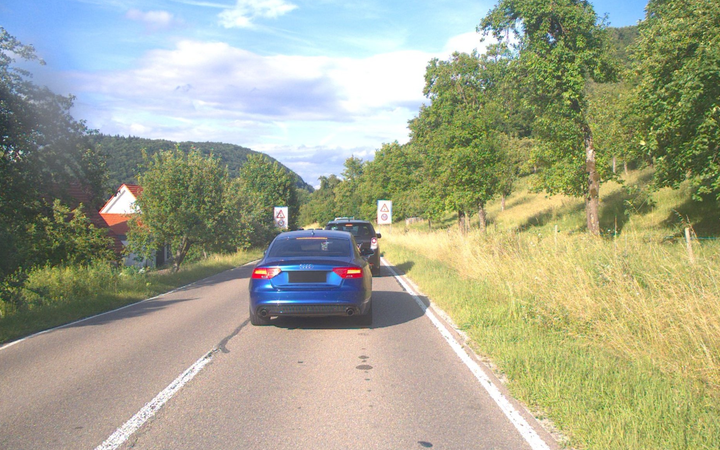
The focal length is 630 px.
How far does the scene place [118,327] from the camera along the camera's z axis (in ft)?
31.9

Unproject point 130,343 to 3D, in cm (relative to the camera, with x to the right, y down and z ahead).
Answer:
(-298, 147, 822)

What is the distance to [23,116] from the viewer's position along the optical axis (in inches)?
539

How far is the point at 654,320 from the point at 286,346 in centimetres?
441

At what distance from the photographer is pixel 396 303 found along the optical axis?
12.3 metres

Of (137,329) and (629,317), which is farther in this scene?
(137,329)

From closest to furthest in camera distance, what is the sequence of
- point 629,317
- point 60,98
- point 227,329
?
1. point 629,317
2. point 227,329
3. point 60,98

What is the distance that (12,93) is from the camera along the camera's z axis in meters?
13.4

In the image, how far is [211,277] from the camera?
2034 centimetres

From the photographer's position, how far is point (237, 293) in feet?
47.8

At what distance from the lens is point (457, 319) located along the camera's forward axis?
1018 cm

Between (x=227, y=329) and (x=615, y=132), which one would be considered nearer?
(x=227, y=329)

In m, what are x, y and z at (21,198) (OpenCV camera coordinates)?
(-8.27, -0.62, 15.46)

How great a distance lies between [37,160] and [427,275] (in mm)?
10393

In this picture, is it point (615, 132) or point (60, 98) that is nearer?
point (60, 98)

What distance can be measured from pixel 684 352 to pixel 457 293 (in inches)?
259

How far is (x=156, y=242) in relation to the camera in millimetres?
32575

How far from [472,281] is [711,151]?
18.0 feet

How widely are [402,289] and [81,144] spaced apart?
804cm

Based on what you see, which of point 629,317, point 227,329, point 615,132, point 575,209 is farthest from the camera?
point 575,209

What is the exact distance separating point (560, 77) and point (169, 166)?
22.3 m

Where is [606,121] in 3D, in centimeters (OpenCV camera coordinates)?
(1106, -441, 2801)

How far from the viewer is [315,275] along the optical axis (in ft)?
28.3
